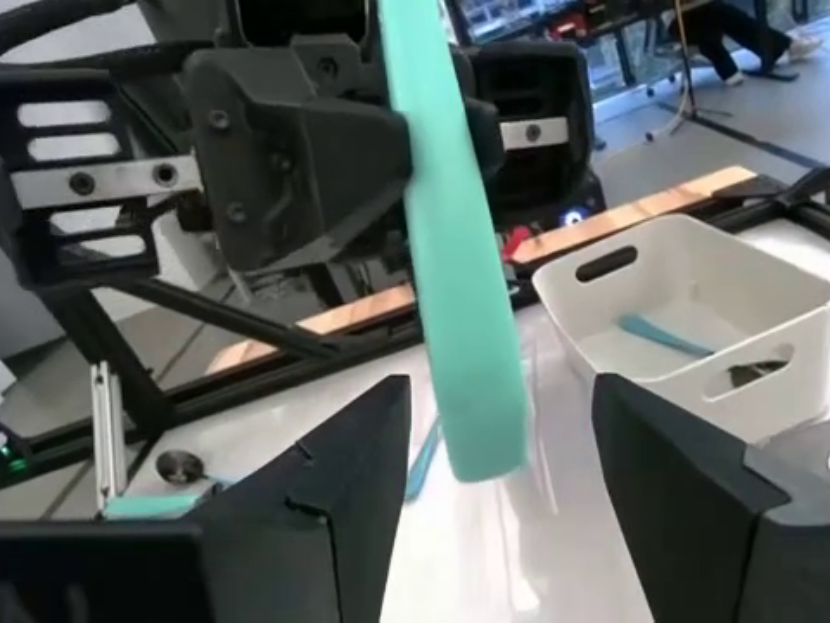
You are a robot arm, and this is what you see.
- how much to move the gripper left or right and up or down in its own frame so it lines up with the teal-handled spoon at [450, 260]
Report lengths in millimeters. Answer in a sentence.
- The alignment correction needed for the teal-handled spoon at [450, 260] in the gripper's frame is 13 millimeters left and 26 millimeters up.
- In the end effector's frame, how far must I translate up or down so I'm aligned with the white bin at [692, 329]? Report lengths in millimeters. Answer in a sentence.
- The TCP, moving up or down in the end effector's frame to center on the white bin at [692, 329], needs to go 120 millimeters down.
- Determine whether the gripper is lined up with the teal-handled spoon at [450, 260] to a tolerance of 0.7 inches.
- no
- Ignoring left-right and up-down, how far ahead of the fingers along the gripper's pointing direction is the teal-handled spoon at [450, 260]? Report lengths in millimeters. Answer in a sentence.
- The axial distance from the jaws to the teal-handled spoon at [450, 260] is 13 millimeters.
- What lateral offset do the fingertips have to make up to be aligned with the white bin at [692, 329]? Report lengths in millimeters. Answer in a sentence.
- Laterally, the white bin at [692, 329] lies away from the gripper tips by 176 millimeters right.
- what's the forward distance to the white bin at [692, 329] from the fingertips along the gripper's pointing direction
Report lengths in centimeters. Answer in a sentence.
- The gripper's remaining advance to be level with the white bin at [692, 329] is 33.4 centimeters.
